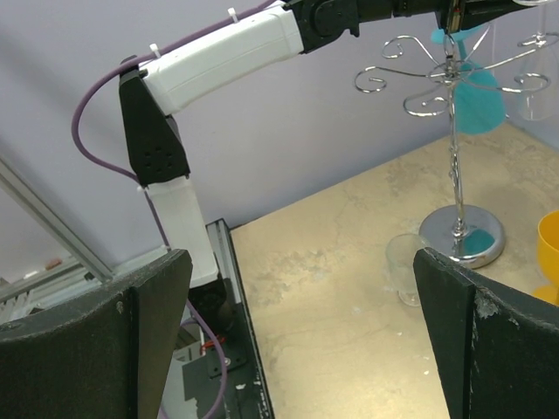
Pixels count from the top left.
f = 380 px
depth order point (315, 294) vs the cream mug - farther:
not in this picture
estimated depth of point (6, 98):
0.680 m
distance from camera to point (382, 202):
0.807 m
